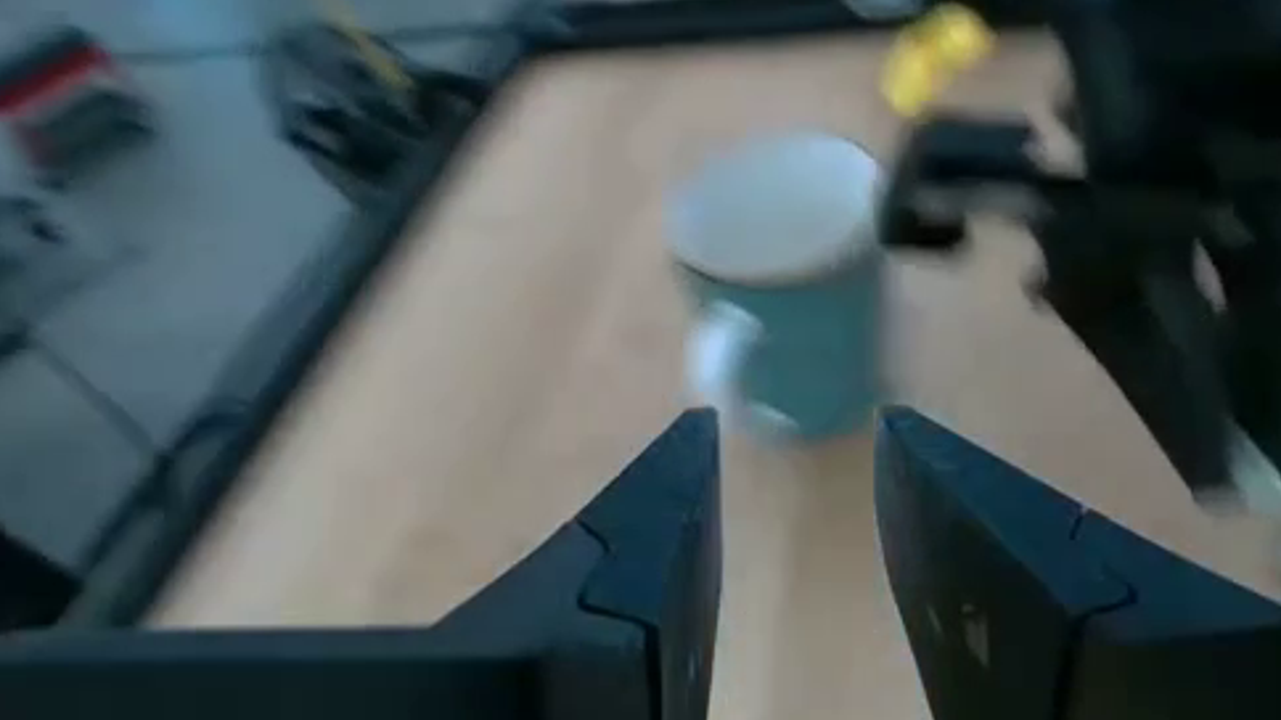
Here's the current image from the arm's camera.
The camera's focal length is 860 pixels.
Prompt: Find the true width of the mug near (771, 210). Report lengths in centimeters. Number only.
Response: 7.7

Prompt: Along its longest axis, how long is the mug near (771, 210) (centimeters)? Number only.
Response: 13.1

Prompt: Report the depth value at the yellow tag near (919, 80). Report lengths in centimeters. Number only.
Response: 58.9

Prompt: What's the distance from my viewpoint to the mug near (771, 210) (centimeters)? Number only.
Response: 34.5

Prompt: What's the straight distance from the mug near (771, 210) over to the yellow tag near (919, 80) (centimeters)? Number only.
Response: 29.3

